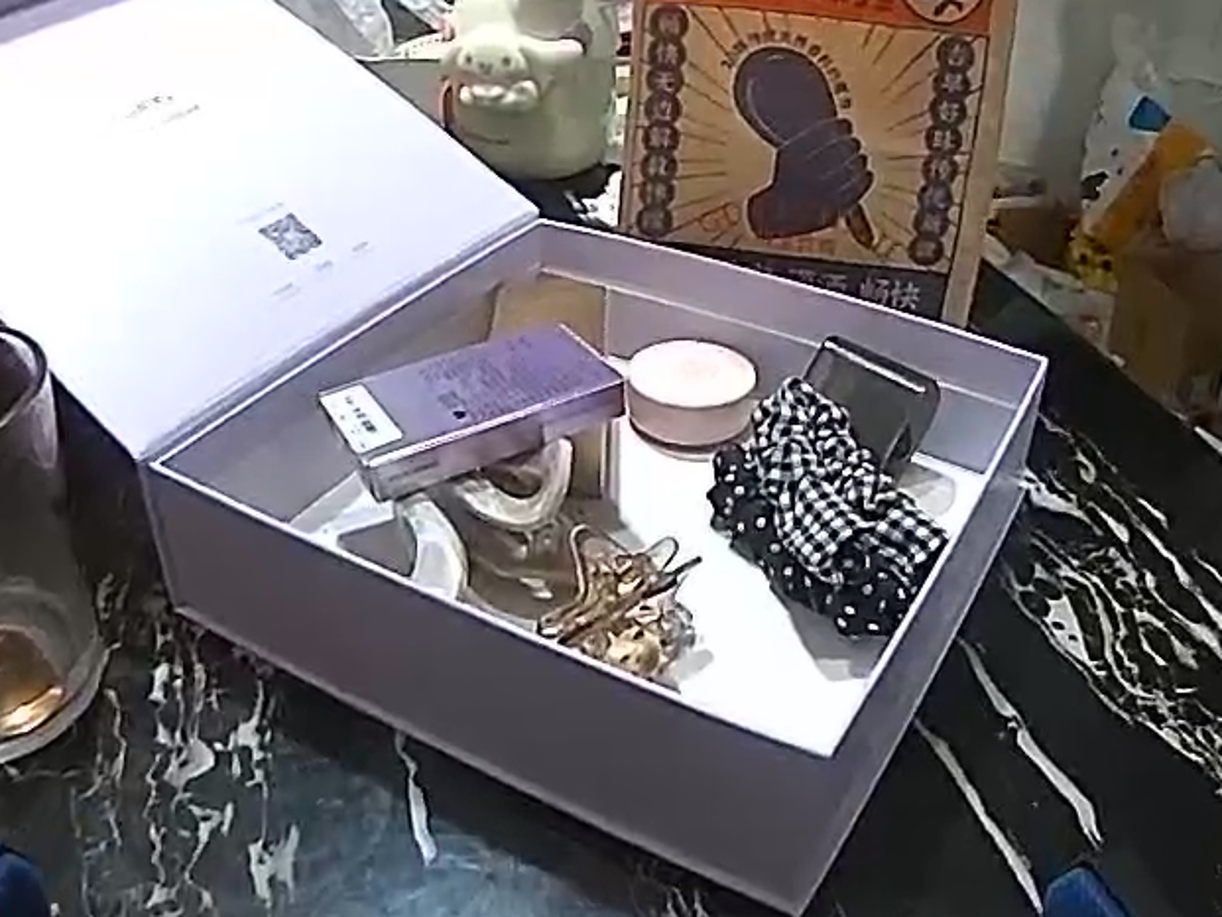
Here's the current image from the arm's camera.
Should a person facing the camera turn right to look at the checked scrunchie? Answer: no
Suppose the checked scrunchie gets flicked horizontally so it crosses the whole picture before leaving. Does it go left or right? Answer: left
